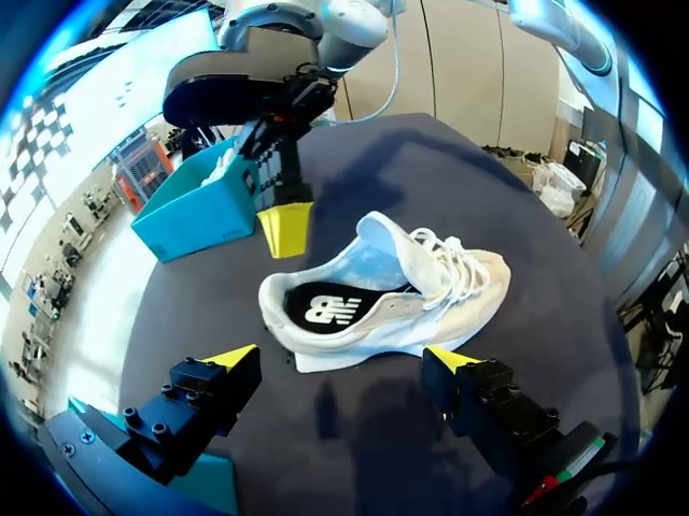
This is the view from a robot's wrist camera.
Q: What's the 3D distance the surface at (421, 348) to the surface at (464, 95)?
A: ~240.0 cm.
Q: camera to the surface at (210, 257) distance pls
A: ~42.5 cm.
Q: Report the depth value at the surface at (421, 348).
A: ~22.1 cm.
